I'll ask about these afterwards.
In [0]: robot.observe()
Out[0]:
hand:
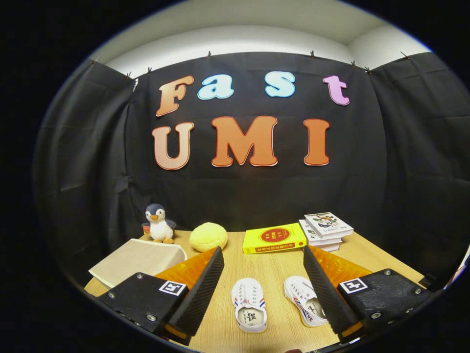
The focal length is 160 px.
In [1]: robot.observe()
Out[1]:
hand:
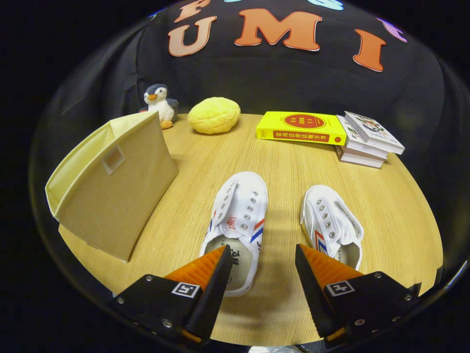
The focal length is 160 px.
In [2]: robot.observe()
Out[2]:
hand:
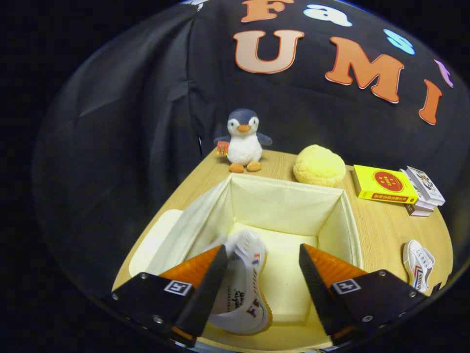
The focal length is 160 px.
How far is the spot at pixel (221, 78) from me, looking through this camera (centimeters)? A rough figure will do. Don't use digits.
Sixty-eight centimetres.
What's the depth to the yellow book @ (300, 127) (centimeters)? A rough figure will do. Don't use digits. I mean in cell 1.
Forty-one centimetres.
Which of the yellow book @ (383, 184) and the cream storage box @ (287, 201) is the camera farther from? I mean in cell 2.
The yellow book.
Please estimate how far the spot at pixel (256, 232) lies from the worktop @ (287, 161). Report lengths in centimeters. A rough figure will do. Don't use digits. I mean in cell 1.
Twenty-five centimetres.
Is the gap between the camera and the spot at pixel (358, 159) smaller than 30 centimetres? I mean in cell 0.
Nope.
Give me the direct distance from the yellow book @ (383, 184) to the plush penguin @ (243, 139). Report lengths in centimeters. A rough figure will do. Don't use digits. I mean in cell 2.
Fifty-two centimetres.
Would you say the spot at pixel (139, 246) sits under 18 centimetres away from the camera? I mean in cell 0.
Nope.
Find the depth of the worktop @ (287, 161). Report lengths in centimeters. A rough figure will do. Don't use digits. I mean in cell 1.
Thirty-eight centimetres.
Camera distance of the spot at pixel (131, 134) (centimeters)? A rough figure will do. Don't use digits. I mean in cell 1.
Twenty centimetres.
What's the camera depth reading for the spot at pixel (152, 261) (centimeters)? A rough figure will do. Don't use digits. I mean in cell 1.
Twenty centimetres.
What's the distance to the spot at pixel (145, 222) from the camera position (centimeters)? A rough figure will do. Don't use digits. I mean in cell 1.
Twenty-five centimetres.
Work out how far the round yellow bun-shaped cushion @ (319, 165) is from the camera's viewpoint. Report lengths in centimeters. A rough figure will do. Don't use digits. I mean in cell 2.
Thirty-nine centimetres.
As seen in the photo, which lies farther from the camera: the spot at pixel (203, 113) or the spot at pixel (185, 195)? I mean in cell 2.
The spot at pixel (203, 113).
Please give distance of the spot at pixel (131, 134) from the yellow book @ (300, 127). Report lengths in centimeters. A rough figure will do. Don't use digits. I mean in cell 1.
Forty-one centimetres.
